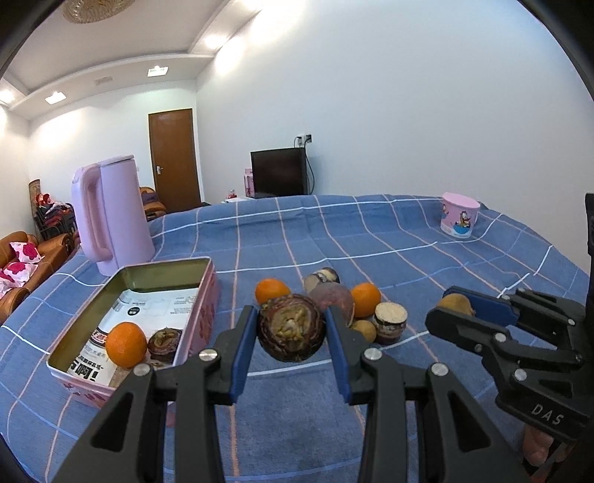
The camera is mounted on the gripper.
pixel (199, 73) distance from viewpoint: 302 cm
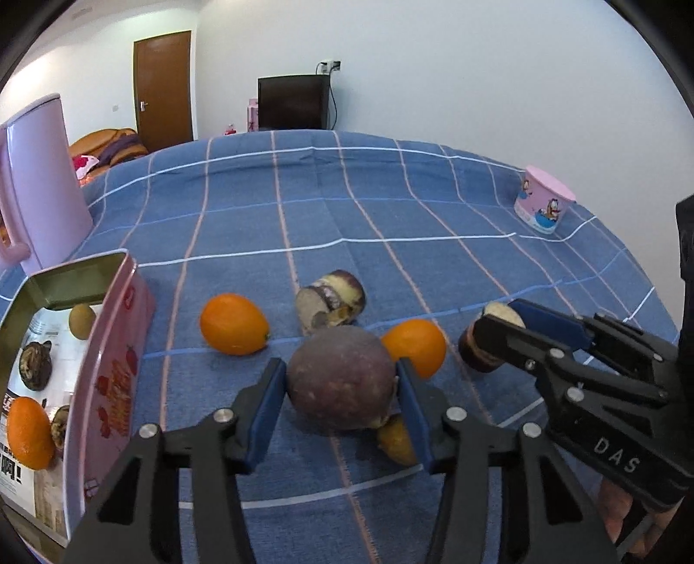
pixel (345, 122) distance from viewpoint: 136 cm
